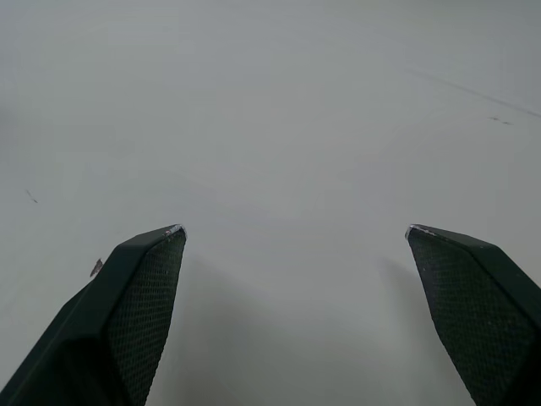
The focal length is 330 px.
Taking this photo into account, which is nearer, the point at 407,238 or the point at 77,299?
the point at 77,299

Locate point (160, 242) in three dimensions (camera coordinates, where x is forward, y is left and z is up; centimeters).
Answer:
(8.1, 2.7, -1.0)

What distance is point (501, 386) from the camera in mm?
61

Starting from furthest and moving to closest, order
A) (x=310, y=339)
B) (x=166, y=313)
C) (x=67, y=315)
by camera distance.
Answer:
(x=310, y=339)
(x=166, y=313)
(x=67, y=315)

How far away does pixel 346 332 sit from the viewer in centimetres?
10.2

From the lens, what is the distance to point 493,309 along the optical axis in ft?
0.21

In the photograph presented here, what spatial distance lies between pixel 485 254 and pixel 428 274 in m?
0.02

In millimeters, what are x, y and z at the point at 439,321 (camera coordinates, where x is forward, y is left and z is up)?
(83, -43, -30)

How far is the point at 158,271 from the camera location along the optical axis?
78 millimetres

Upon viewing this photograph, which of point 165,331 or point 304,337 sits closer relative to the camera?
point 165,331

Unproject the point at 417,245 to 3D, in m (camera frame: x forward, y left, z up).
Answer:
(0.096, -0.043, -0.013)

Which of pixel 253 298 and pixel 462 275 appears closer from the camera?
pixel 462 275

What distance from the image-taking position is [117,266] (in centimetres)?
6.7

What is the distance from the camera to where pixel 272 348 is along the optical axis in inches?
3.90

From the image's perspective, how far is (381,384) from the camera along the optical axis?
0.09 metres

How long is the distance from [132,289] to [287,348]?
0.182 feet

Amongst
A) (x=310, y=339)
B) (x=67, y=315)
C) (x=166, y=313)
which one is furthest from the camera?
(x=310, y=339)

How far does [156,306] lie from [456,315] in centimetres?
7.0

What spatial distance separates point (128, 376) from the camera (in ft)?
0.20

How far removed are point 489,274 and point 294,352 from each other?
0.192 ft

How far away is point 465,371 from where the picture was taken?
7.2 cm

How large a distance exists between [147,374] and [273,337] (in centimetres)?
4.2
